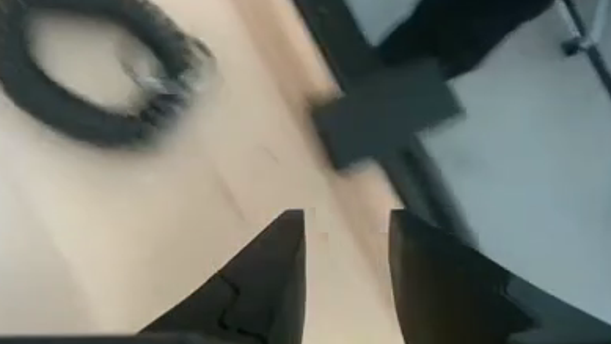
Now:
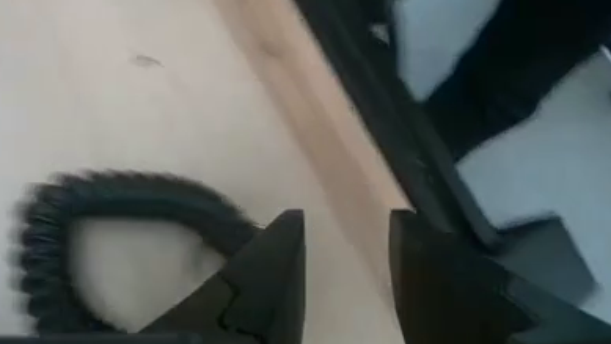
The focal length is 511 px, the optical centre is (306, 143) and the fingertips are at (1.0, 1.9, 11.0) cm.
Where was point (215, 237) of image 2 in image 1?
[149, 36]
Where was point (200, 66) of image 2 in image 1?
out of view
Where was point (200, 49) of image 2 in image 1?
out of view
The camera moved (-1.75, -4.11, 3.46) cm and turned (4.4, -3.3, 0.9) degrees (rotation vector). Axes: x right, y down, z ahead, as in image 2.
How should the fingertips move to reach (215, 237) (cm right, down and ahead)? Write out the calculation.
In image 1: (149, 36)
Lens distortion: small
Corrected for the turn = (149, 36) rotated by (-4.4, 3.3, -0.9) degrees = (181, 80)
Shift in y = 80 - 237 = -157 px
Pixels from centre = 80 - 143 = -63 px
Depth = (focal length * move down - pixels from centre * move ahead) / shift = (511 * (-4.11) - (-63) * 3.46) / (-157) = (-2100.21 - (-217.98)) / (-157) = -1882.23 / (-157) = 12.0 cm
Right of the camera = (x - centre x) * depth / focal length = (215 - 306) * 12.0 / 511 = -2.1 cm
Down from the camera = (y - centre y) * depth / focal length = (237 - 143) * 12.0 / 511 = 2.2 cm
From the fingertips = (right, down, depth) - fingertips = (-2.1, 2.2, 12.0) - (1.0, 1.9, 11.0) = (-3.1, 0.3, 1.0) cm
If I closed now, would that point be between the fingertips? maybe
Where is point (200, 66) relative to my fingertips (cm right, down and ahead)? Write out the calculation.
In image 1: out of view, so can't triangulate
Estimated depth ≈ 13.4 cm
Right of the camera = (x - centre x) * depth / focal length = (200 - 306) * 13.4 / 511 = -2.8 cm
Down from the camera = (y - centre y) * depth / focal length = (66 - 143) * 13.4 / 511 = -2.0 cm
From the fingertips = (right, down, depth) - fingertips = (-2.8, -2.0, 13.4) - (1.0, 1.9, 11.0) = (-3.8, -3.9, 2.4) cm
If I closed now, would that point be between the fingertips? no
